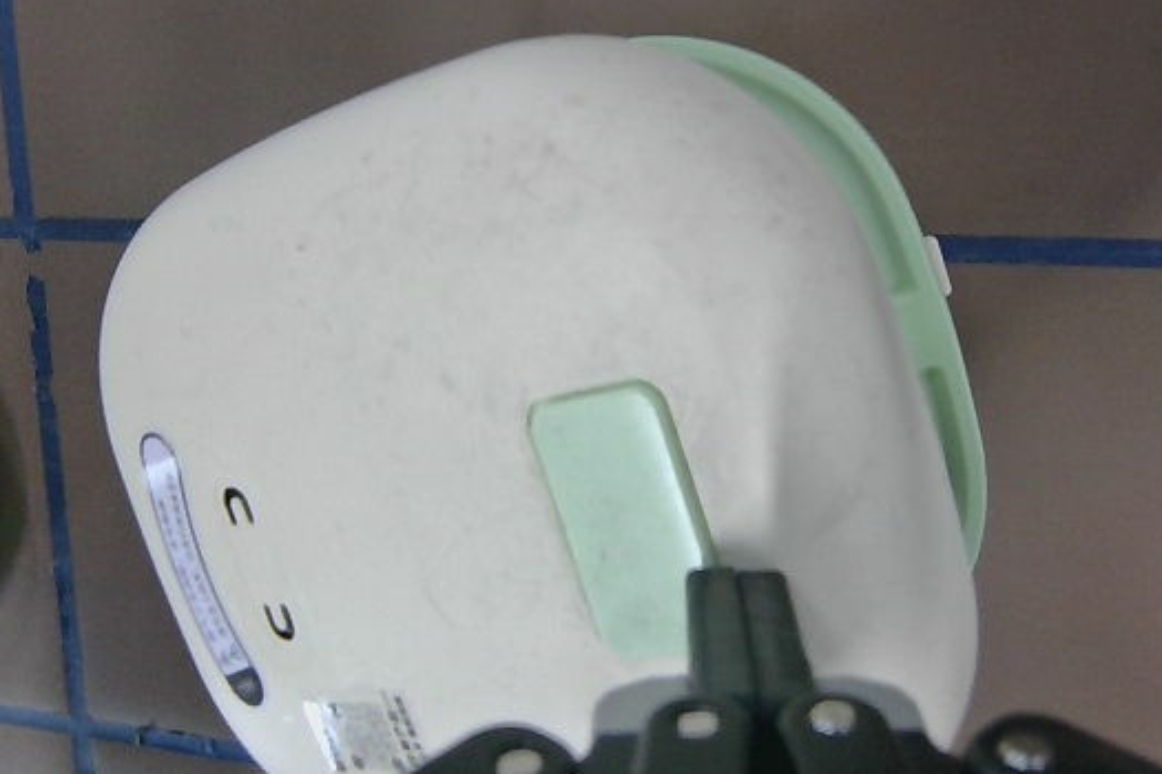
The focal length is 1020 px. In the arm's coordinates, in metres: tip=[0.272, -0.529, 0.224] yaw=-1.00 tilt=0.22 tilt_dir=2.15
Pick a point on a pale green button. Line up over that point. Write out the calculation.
Pale green button: at (625, 509)
Going straight down, the gripper lands at: (825, 360)
Error right in the picture ≈ -0.023 m
Error up in the picture ≈ 0.012 m, after correcting for the viewing angle (in raw pixels, the point is below the landing spot)
Picture right, in the arm's axes = (cos(yaw), sin(yaw)) = (cos(-1.00), sin(-1.00)) = (0.540, -0.841)
Picture up, in the arm's axes = (-sin(yaw), cos(yaw)) = (0.841, 0.540)
Move = error right × picture right + error up × picture up = -0.023 × (0.540, -0.841) + 0.012 × (0.841, 0.540) = (-0.002, 0.026) m
New position = tip + move = (0.272, -0.529) + (-0.002, 0.026) = (0.270, -0.503) m
Distance to move = √((-0.002)² + 0.026²) = 0.026 m
Lined up before moving (within 0.02 m)? 0.026 ≥ 0.02, so no
